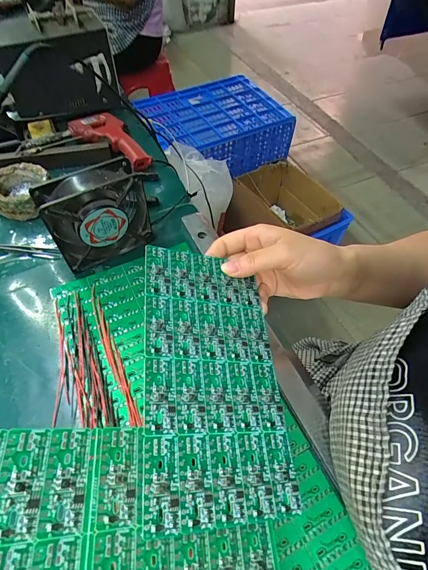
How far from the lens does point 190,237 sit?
47.7 cm

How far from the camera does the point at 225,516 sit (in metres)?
0.184

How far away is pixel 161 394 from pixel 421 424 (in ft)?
0.583

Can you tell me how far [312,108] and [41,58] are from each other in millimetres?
1754

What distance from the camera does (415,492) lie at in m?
0.205

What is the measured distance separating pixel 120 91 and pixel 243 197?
1.910 feet

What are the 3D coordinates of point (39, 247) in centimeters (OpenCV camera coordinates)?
(-24.3, -5.3, 45.7)

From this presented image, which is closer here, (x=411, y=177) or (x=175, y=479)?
(x=175, y=479)

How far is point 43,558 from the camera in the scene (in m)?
0.148

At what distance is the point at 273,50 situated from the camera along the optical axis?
2.360 m

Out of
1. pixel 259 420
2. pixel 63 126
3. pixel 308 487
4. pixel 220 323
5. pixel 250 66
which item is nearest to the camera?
pixel 259 420

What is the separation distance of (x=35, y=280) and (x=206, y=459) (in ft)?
1.142

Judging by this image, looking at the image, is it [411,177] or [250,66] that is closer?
[411,177]

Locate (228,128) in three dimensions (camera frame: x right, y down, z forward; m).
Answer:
(0.050, -0.561, 1.174)

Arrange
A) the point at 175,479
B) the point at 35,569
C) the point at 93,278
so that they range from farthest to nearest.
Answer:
the point at 93,278, the point at 175,479, the point at 35,569

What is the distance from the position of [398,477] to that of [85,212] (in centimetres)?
38.4

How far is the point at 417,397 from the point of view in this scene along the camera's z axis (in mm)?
233

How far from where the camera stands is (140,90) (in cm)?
137.4

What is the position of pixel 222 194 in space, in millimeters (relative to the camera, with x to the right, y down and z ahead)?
(25, -261, 941)

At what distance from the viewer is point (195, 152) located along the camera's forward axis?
1.016 meters

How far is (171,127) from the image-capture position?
1161mm

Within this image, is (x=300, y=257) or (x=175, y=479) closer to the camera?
(x=175, y=479)

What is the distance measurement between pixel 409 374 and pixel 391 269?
0.390ft
